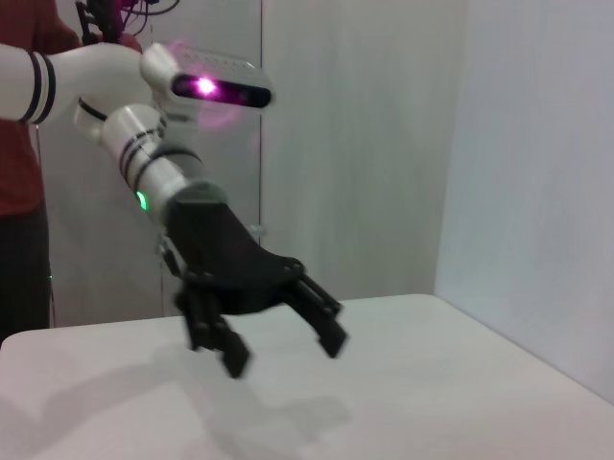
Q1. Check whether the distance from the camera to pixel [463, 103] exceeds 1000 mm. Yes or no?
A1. No.

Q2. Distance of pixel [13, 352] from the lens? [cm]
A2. 63.7 cm.

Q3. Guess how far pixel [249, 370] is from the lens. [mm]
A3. 628 mm.

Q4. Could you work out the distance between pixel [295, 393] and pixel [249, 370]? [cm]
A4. 6.6 cm.

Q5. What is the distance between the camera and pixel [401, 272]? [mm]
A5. 1244 mm.

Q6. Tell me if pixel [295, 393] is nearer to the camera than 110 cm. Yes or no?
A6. Yes.

